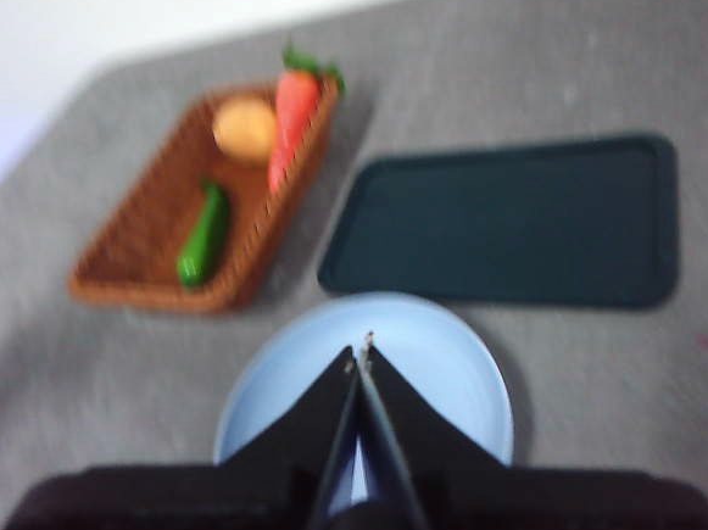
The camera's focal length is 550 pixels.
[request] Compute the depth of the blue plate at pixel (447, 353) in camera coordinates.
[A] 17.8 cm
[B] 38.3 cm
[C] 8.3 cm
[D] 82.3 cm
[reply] B
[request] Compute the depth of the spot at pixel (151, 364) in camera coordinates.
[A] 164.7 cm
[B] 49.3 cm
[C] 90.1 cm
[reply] B
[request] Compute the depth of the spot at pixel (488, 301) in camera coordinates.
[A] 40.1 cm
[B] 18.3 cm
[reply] A
